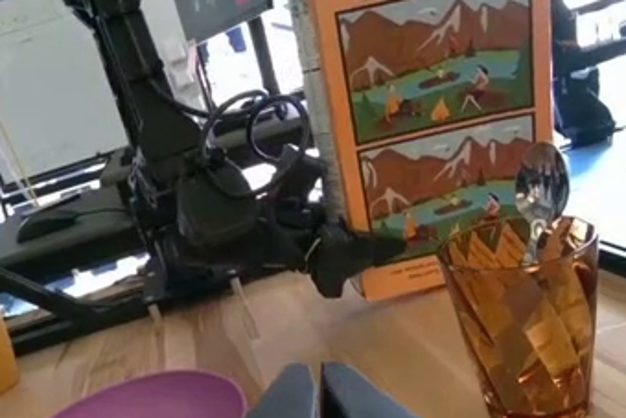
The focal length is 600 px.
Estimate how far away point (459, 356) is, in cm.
46.4
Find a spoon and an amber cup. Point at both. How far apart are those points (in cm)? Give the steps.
Spoon: at (544, 175), depth ~ 35.7 cm
Amber cup: at (523, 302), depth ~ 32.4 cm
Gap in the image plane ~ 8.0 cm
Depth gap = 35.7 - 32.4 = 3.3 cm
Total distance = sqrt(gap in the image plane**2 + depth gap**2) = sqrt(8.0**2 + 3.3**2) = 8.7 cm
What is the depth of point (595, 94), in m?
3.405
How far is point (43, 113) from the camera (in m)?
3.147
